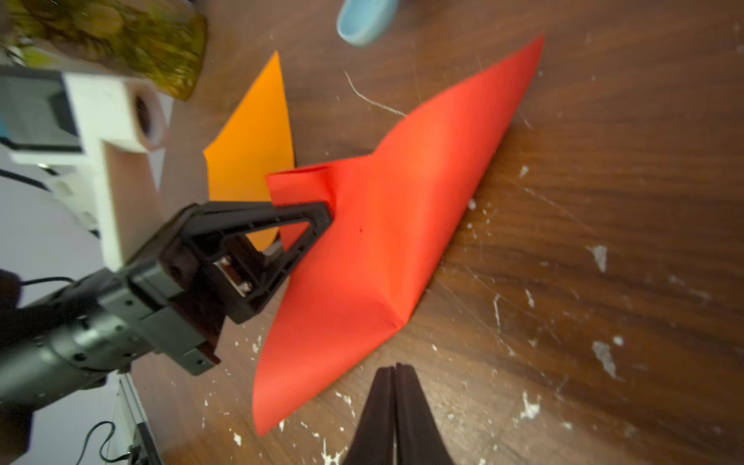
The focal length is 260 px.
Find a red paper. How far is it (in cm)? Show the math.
Location: (396, 196)
Edges: (280, 173), (440, 256)
Size in pixels = √((440 − 280)² + (256 − 173)²) = 180 px
Physical size ≈ 10.9 cm
Distance from the camera = focal length × physical size ÷ size in pixels = 260 × 10.9 ÷ 180 = 15.7 cm
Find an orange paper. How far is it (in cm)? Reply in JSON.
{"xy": [252, 150], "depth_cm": 30.5}
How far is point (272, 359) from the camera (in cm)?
17.3
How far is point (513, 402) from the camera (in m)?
0.12
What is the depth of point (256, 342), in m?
0.25
